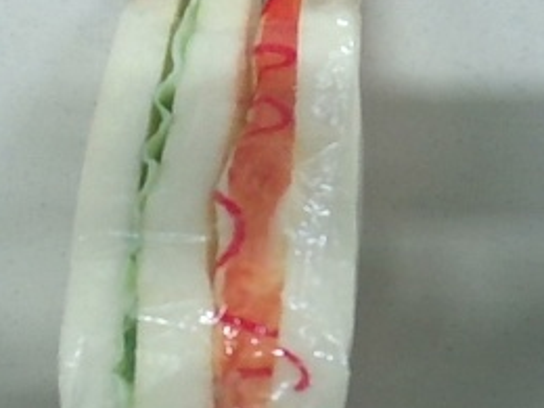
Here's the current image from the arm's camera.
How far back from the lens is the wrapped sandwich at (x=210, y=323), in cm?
12.5 cm.
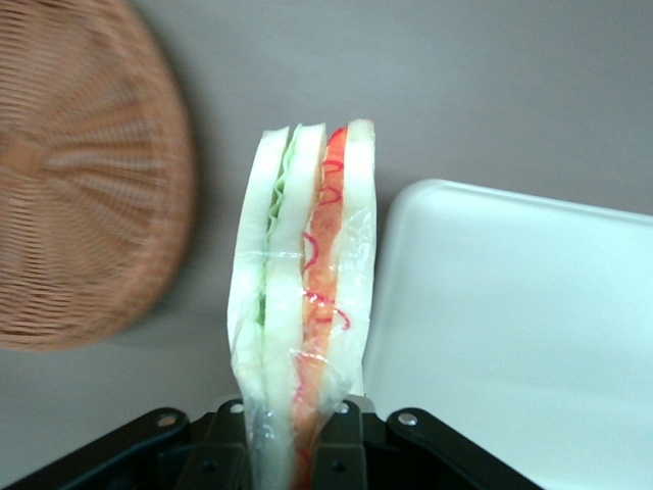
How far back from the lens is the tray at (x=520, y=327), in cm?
32.5 cm.
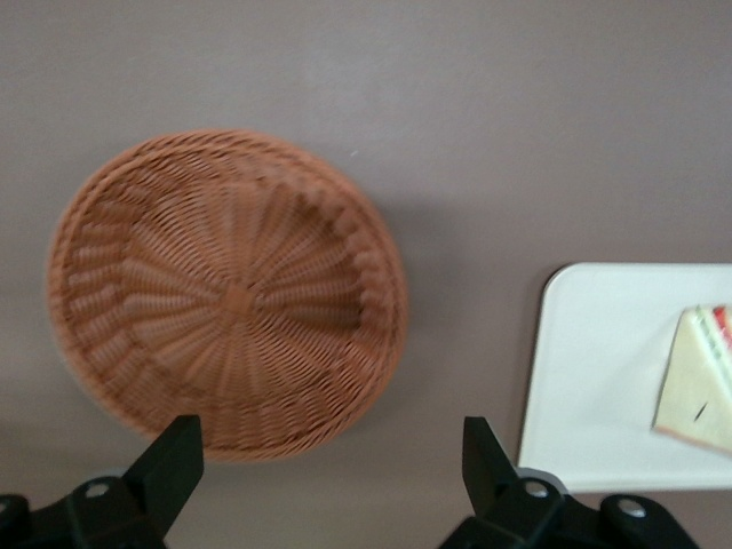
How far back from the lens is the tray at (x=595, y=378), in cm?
46.8 cm.
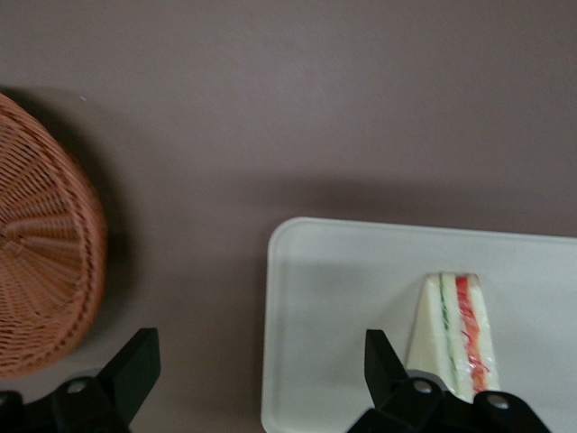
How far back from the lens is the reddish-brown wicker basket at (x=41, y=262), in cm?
35.4 cm.
